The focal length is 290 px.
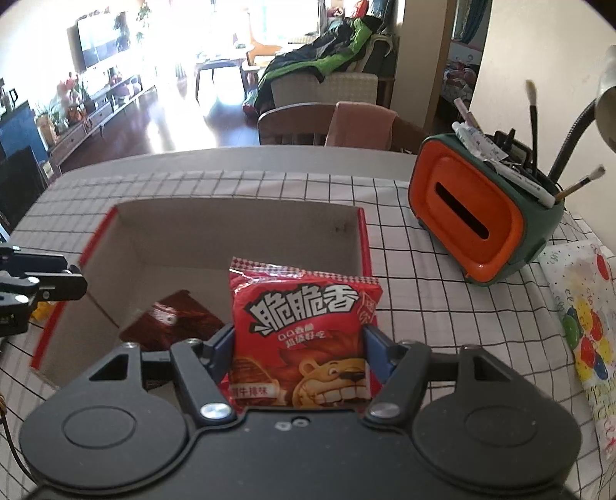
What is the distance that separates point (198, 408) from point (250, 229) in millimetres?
254

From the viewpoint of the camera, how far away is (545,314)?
29.9 centimetres

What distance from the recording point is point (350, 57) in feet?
4.786

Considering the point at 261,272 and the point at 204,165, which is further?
the point at 204,165

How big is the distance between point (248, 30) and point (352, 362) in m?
4.576

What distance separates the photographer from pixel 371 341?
0.119 m

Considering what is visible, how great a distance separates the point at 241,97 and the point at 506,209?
10.913 ft

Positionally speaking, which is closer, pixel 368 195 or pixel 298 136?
pixel 368 195

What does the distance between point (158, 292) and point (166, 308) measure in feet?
0.313

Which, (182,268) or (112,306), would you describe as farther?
(182,268)

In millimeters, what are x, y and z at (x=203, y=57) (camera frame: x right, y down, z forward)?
(-1160, -2383, 2551)

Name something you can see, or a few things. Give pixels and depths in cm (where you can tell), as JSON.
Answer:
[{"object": "brown packet", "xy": [173, 319], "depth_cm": 23.1}, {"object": "colourful balloon-print bag", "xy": [585, 330]}, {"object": "lion", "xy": [333, 379], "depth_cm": 12.0}]

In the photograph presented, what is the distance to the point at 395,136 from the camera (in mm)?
626

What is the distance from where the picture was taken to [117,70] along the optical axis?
7.986 ft

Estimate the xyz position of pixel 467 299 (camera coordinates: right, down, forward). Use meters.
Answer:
(0.210, 0.047, 0.322)

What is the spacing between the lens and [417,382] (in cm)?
6.7

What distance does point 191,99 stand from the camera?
9.664 feet

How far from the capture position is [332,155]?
1.723 ft
